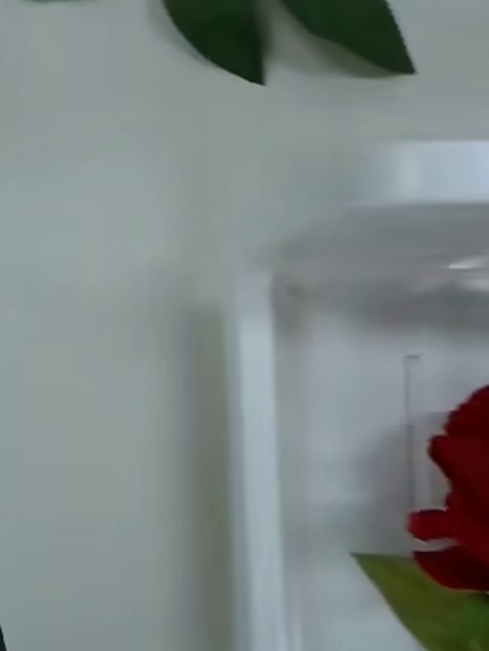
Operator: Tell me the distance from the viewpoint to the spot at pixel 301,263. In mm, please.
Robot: ~259 mm
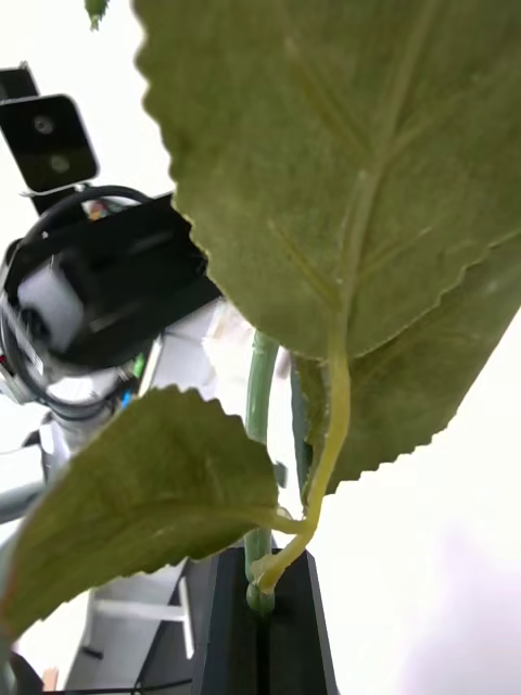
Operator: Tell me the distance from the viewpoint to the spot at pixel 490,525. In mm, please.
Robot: ~385 mm
